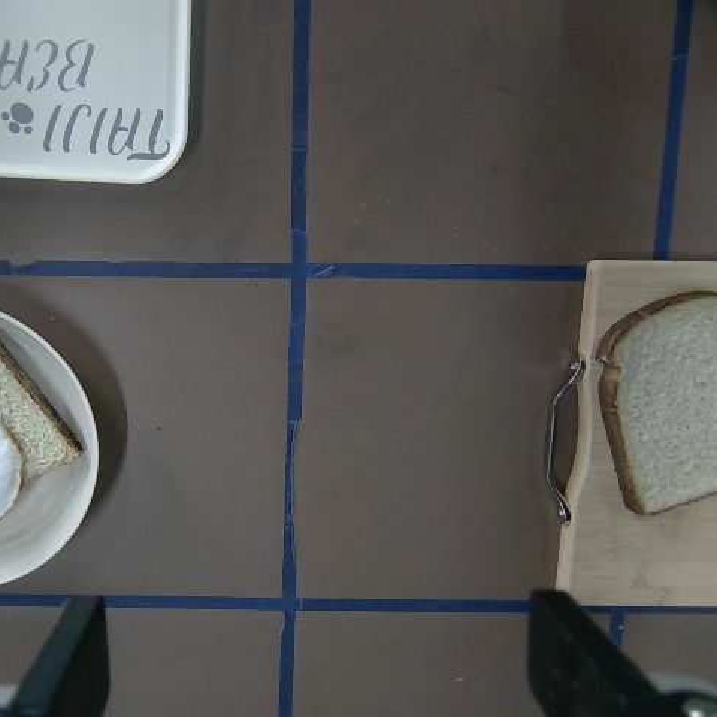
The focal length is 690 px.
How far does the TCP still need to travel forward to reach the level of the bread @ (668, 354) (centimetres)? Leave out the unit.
28.4
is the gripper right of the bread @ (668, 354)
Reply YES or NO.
NO.
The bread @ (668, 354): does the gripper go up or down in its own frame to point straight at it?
up
